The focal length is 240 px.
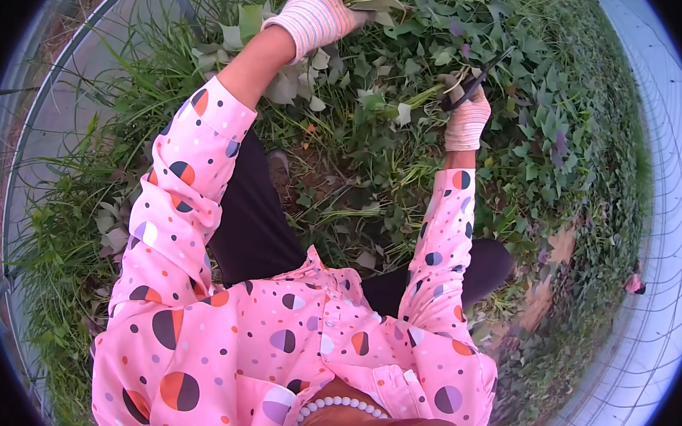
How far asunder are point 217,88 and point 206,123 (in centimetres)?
3.5

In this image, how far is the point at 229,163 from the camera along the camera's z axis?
0.243 metres

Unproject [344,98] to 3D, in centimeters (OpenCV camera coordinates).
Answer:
(1.1, -34.7, 66.9)

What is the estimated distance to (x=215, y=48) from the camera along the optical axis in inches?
11.78

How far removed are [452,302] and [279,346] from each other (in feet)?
0.805

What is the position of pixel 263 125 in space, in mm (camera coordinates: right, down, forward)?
(-219, -246, 622)

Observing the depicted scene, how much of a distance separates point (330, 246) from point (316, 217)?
9.4 centimetres

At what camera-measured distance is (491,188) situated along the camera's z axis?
90.5 centimetres

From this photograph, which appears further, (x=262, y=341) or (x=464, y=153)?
(x=464, y=153)

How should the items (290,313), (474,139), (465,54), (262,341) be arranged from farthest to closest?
(465,54) > (474,139) > (290,313) > (262,341)

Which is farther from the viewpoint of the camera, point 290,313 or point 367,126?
point 367,126

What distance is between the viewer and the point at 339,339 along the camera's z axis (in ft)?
0.797

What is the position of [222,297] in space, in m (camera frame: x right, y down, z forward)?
(-0.095, 0.067, 0.167)

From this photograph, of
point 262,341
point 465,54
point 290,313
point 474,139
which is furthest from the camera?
point 465,54

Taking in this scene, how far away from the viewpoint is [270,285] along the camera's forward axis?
28.8 cm

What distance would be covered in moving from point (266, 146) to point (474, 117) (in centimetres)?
55.6

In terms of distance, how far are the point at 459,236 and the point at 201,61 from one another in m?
0.530

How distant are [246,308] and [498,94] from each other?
0.839 metres

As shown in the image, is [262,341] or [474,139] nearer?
[262,341]

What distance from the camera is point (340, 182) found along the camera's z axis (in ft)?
2.440

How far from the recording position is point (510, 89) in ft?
1.768

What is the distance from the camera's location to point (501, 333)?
1.070 m

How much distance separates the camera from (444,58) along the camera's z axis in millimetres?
318
